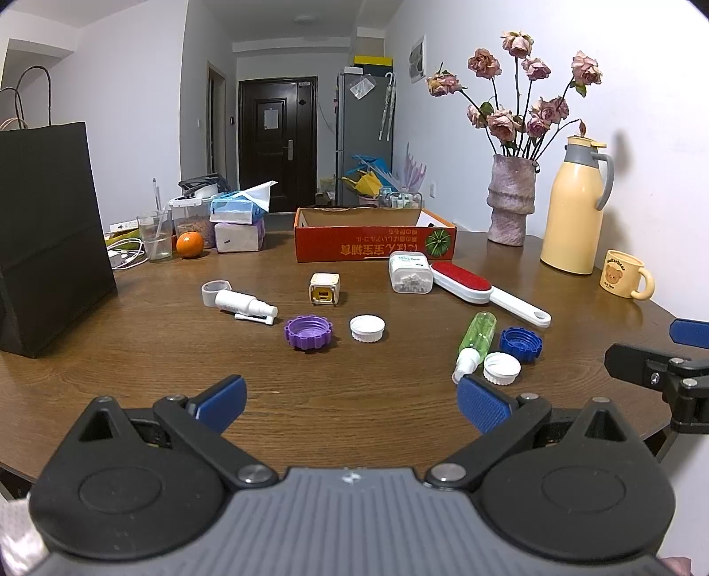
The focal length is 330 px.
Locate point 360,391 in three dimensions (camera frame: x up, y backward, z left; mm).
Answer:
(-93, -314, -7)

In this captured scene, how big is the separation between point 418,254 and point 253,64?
4966 millimetres

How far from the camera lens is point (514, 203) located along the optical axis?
769 mm

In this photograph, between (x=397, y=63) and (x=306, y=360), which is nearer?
(x=306, y=360)

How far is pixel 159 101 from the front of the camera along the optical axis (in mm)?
2196

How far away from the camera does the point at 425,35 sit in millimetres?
1853

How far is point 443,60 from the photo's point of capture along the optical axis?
1.66 m

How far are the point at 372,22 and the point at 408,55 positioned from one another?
1.23 meters

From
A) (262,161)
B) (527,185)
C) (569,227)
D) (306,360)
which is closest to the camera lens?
(306,360)

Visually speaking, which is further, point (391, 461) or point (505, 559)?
point (391, 461)

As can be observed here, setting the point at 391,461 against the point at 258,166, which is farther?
the point at 258,166

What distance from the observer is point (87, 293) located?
17.21 inches

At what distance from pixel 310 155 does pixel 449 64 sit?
11.000 feet

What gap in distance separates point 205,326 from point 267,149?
15.719 ft

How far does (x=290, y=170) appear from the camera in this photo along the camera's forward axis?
4.71m

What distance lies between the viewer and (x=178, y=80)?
7.086 ft

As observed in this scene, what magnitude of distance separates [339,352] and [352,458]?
0.15 m

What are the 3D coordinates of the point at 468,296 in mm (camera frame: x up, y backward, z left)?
(-2, -487, -176)

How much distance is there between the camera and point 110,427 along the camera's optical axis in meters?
0.07

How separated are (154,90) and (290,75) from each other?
2.53m

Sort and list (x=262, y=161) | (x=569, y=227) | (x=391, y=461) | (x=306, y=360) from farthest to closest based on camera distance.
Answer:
(x=262, y=161) > (x=569, y=227) > (x=306, y=360) > (x=391, y=461)

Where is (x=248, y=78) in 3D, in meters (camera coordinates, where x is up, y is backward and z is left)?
(3.215, -3.980, 1.551)

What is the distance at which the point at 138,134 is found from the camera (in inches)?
89.59
